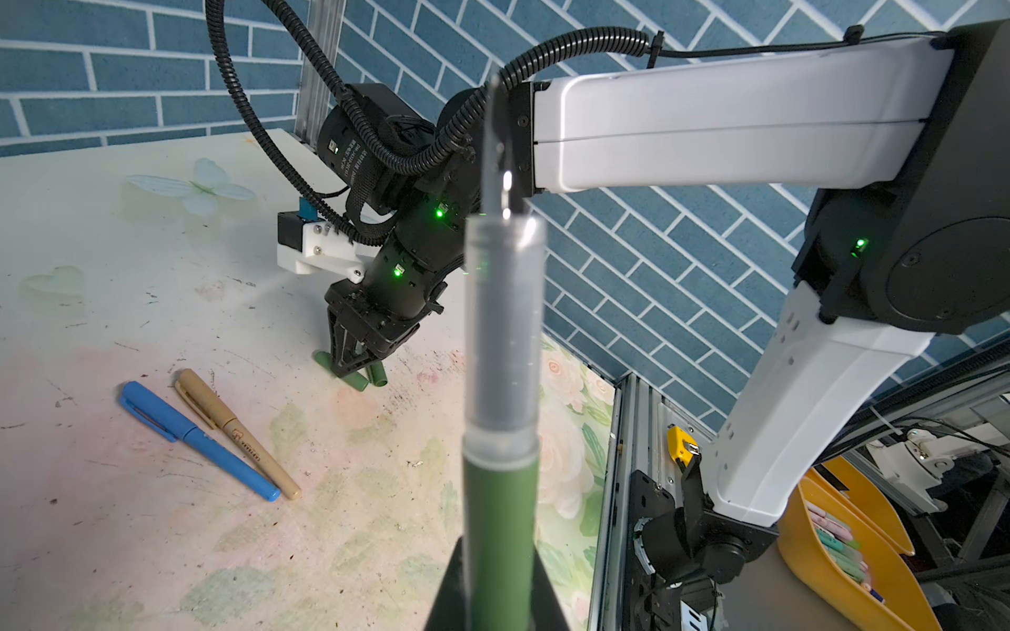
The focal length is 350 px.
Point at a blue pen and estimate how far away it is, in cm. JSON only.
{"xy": [138, 399], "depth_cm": 26.4}
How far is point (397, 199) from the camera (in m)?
0.258
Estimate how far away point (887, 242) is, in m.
0.181
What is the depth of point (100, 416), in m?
0.255
